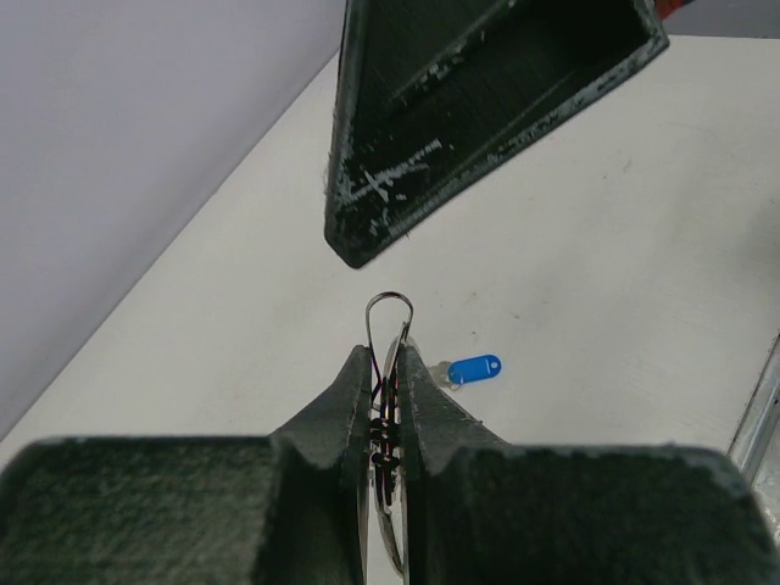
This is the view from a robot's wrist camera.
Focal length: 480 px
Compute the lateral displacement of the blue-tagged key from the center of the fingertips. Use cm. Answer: right 7.0 cm
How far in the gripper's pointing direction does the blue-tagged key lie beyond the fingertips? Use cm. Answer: roughly 14.4 cm
